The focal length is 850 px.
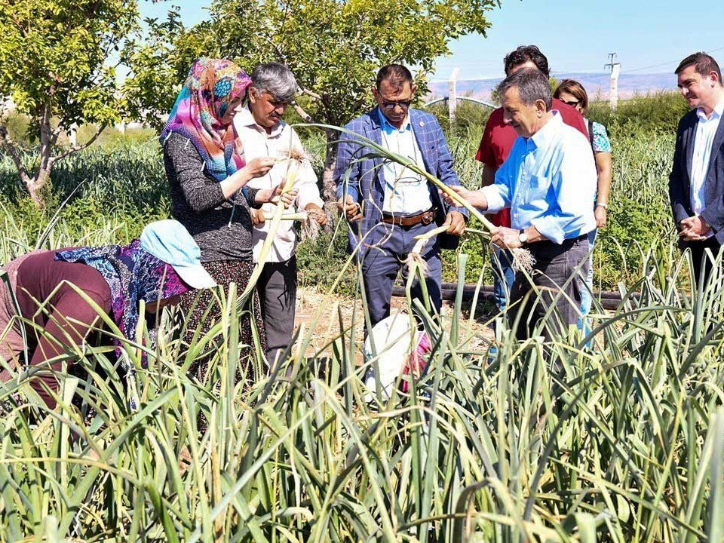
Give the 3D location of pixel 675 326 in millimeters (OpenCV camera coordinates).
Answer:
(689, 122, 1865)

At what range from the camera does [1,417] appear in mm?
1621

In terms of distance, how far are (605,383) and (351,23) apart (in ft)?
17.2

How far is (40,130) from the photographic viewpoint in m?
6.78

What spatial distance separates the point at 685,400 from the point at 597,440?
0.51ft

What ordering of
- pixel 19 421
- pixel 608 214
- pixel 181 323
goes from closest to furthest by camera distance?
1. pixel 19 421
2. pixel 181 323
3. pixel 608 214

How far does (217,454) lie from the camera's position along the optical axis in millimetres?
1244

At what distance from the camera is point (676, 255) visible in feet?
17.3

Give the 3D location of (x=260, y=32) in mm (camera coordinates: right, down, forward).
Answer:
(-756, -1785, 6344)

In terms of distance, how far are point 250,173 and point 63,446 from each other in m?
1.49

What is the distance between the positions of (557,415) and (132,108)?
18.8 feet

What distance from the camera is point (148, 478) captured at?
3.82ft

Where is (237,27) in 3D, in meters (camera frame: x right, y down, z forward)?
(-0.91, -1.79, 6.23)

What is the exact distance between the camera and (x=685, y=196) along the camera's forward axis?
3.43m

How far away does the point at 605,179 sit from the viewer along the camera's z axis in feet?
12.4

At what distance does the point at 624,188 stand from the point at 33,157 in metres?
5.32

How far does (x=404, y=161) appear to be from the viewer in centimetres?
175

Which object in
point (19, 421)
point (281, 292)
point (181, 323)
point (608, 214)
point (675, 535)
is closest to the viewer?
point (675, 535)

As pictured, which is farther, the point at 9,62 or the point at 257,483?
the point at 9,62

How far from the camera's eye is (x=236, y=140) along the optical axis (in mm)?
2899

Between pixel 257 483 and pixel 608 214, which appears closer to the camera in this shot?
pixel 257 483

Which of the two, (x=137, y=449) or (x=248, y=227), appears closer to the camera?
(x=137, y=449)

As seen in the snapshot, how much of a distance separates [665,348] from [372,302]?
185 cm
